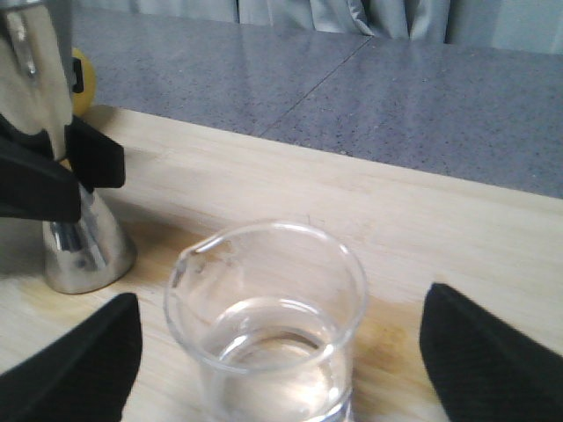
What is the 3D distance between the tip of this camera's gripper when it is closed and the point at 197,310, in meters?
0.029

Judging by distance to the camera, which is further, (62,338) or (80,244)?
(80,244)

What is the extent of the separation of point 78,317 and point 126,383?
3.24 inches

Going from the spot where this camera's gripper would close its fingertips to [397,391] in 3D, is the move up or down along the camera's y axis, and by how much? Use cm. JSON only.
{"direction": "down", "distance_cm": 3.1}

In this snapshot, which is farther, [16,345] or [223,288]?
[16,345]

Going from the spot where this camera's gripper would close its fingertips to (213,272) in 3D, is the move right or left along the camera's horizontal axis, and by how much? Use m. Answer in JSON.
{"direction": "left", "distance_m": 0.022}

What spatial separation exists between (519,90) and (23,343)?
41.4 cm

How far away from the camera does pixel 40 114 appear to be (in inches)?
6.06

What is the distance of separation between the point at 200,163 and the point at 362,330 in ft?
0.509

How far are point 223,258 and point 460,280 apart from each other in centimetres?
10.7

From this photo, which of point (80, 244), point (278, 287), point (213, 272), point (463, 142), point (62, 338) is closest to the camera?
point (62, 338)

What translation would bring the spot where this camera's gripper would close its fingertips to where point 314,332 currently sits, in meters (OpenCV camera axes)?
(0.010, 0.016, 0.041)

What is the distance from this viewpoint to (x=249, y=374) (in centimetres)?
10.8

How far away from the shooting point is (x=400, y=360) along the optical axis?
152mm

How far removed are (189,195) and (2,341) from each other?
11.0cm

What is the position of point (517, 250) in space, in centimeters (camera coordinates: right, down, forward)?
(10.5, 2.2, 19.6)

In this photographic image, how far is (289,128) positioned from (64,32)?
21.6 centimetres

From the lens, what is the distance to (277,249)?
12.9cm

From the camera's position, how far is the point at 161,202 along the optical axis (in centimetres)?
23.8

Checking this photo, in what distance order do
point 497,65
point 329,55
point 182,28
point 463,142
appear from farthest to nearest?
point 182,28
point 329,55
point 497,65
point 463,142

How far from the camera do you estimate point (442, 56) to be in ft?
1.559

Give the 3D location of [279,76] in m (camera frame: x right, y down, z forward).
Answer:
(-0.006, -0.128, 0.443)

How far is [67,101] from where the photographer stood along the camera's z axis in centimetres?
16.0

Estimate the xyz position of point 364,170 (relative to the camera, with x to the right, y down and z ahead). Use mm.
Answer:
(47, -18, 256)

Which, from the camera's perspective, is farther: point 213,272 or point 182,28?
point 182,28

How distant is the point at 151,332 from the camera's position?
0.543 ft

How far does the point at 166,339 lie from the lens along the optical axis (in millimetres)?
162
